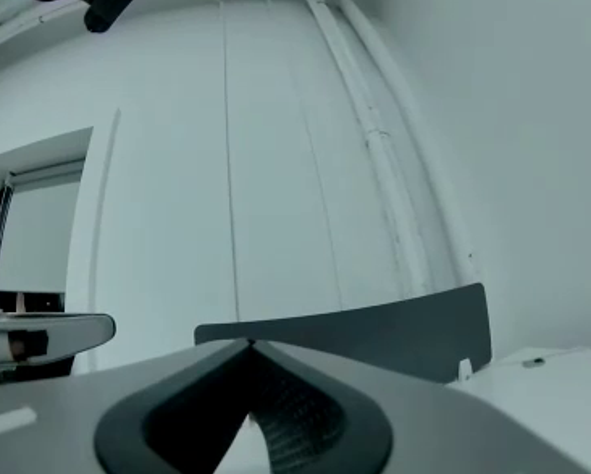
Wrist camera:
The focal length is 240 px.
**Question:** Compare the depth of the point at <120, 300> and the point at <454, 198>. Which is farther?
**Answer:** The point at <454, 198>.

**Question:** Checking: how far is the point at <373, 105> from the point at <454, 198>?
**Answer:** 43.8 cm.

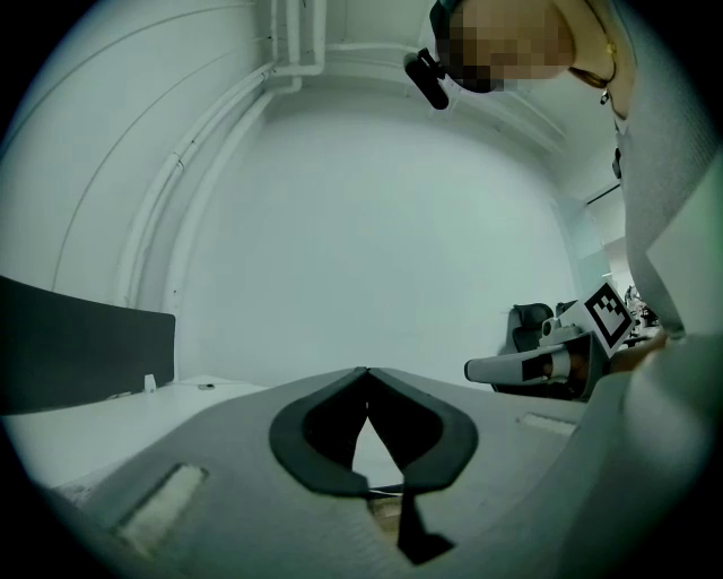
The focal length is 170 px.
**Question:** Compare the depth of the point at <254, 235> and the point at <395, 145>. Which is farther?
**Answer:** The point at <395, 145>.

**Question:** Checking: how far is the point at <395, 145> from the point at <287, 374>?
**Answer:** 158.0 cm.

